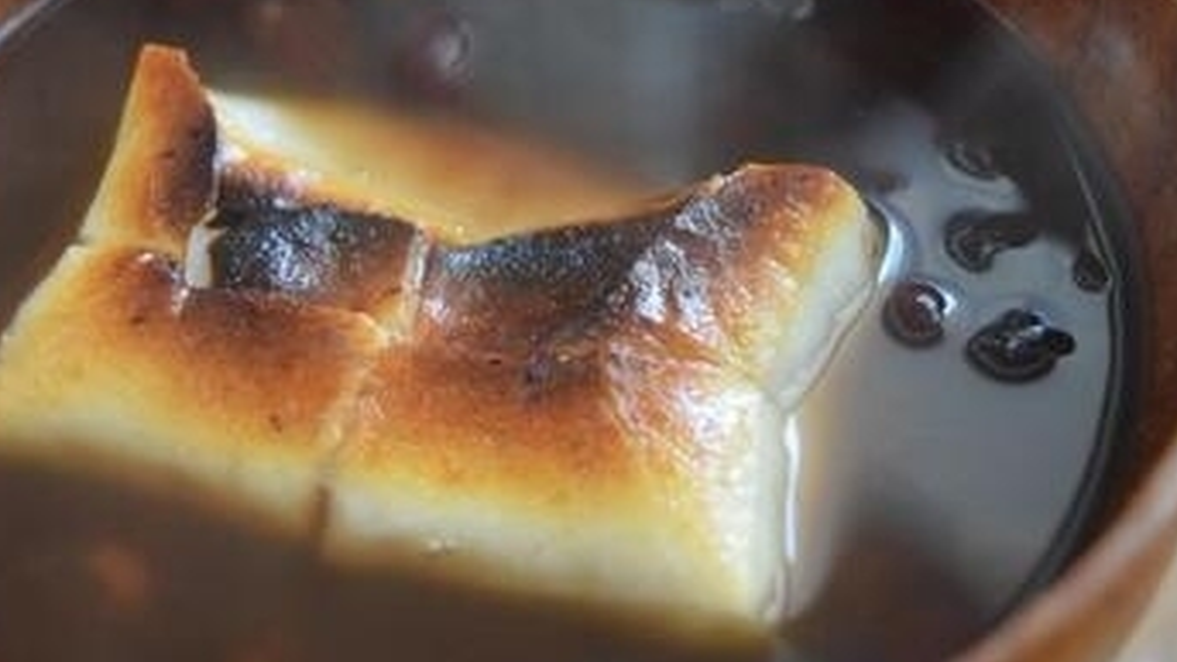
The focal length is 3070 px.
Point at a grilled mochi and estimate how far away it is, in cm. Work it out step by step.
Pixel: (440, 351)
Edges: (36, 289), (797, 399)
Apparent size = √((797 − 36)² + (399 − 289)²) = 769 px
Physical size ≈ 5.8 cm
Depth = focal length × physical size ÷ apparent size = 3070 × 5.8 ÷ 769 = 23.2 cm
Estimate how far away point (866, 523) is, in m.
0.230
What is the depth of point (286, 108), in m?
0.262
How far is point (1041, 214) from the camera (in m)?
0.248
